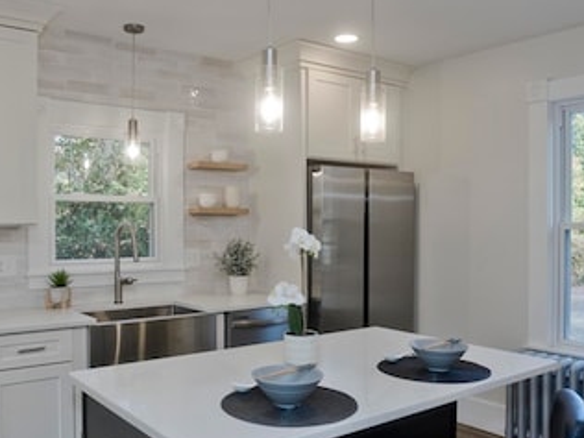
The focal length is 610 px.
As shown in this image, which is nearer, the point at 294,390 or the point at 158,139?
the point at 294,390

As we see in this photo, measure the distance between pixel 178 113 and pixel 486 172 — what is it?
208 cm

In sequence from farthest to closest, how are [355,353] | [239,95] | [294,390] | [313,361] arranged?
[239,95] > [355,353] > [313,361] > [294,390]

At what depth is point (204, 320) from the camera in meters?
3.38

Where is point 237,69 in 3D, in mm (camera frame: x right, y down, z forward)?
(-395, -1064, 4358)

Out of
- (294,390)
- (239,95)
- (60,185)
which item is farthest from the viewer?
(239,95)

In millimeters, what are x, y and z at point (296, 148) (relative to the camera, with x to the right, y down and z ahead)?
(24, -447, 3923)

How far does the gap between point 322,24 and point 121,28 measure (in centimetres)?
118

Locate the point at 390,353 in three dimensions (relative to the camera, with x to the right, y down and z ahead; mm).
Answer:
(385, 532, 2390)

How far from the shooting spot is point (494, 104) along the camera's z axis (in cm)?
403

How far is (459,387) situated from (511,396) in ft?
6.55

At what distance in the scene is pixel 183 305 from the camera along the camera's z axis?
3.60 metres

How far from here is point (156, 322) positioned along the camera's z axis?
3198mm

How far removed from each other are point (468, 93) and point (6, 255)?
3098 millimetres

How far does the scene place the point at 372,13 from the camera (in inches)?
132

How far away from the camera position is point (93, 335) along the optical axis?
305 cm

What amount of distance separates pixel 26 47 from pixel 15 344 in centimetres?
155

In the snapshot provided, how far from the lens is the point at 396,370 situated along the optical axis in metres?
2.11

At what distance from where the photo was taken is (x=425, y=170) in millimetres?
4406

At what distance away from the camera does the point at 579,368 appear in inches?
132

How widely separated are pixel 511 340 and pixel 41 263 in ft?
9.62

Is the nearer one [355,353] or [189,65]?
[355,353]
